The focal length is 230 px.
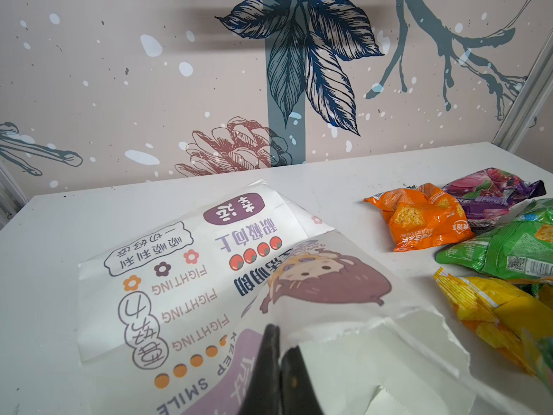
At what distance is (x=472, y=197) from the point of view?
35.2 centimetres

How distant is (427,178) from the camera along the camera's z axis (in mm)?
505

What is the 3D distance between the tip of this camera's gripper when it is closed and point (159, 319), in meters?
0.152

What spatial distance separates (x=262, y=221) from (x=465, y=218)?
314 mm

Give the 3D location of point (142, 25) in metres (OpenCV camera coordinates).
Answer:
(-0.223, -0.284, 0.382)

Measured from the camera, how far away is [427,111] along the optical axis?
57.2cm

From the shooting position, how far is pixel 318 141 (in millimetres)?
560

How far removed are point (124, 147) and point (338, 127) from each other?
474 millimetres

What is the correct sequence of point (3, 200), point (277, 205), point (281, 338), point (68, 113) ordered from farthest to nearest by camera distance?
point (3, 200)
point (68, 113)
point (277, 205)
point (281, 338)

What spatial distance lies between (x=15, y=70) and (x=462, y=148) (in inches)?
37.34

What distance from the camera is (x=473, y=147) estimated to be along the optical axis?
610mm

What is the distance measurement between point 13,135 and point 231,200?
18.90 inches

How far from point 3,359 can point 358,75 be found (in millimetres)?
679

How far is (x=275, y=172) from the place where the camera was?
53.8cm

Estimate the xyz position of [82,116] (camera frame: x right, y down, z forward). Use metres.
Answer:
(-0.367, -0.161, 0.437)

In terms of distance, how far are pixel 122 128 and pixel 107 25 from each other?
16.2 cm

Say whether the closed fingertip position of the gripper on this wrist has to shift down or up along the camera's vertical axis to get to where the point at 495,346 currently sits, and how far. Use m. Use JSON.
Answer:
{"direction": "down", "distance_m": 0.079}

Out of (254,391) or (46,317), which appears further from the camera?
(46,317)

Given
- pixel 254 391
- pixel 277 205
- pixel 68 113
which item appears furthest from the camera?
pixel 68 113

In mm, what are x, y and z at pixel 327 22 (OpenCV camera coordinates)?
(95, -326, 431)

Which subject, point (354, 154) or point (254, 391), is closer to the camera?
point (254, 391)

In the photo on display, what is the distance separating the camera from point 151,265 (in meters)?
0.217

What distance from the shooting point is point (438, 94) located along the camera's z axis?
1.811ft

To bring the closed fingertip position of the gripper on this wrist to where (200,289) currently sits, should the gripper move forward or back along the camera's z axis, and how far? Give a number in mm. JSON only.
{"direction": "forward", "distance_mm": 114}

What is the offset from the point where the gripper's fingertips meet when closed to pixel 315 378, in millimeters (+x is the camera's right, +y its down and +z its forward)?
(19, 31, 21)

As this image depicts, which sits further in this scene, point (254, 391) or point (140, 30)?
point (140, 30)

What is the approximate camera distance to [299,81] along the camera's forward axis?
481 mm
